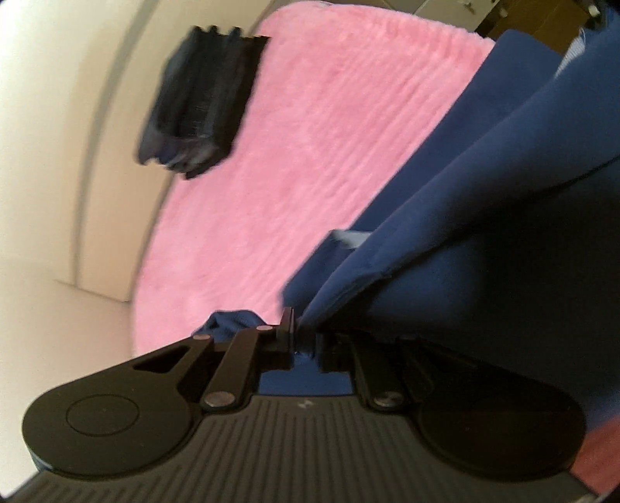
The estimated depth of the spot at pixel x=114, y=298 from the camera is 1.21 m.
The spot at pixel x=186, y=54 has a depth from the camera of 0.50 m.
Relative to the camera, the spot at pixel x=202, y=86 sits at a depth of 0.52 m.
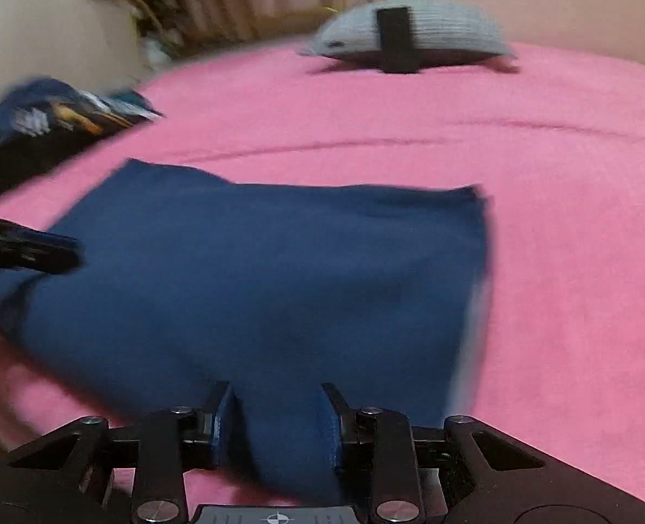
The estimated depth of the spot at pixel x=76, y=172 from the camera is 0.58 m.
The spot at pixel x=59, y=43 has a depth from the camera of 1.67 m.
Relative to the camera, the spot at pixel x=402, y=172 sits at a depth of 0.37 m.
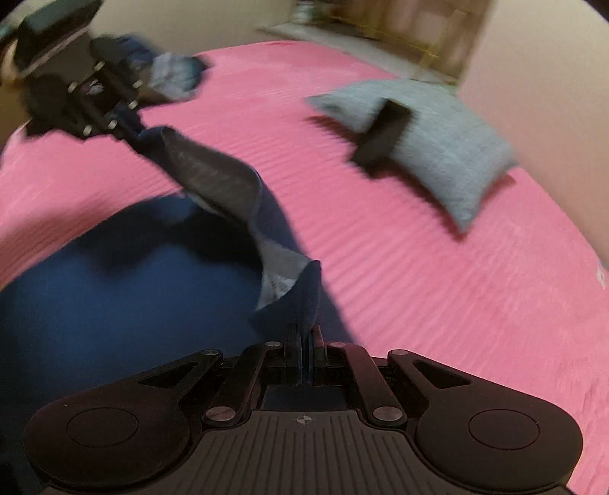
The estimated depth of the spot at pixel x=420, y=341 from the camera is 0.31 m.
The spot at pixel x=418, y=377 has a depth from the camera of 0.07 m.
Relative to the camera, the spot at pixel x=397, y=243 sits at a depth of 0.38 m.
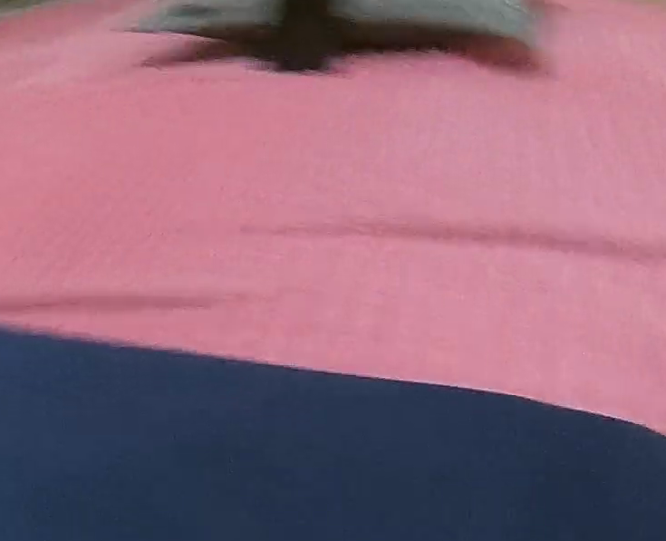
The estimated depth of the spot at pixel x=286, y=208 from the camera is 0.44 m.
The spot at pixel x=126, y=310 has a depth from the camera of 0.36 m.
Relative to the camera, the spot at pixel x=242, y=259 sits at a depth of 0.39 m.
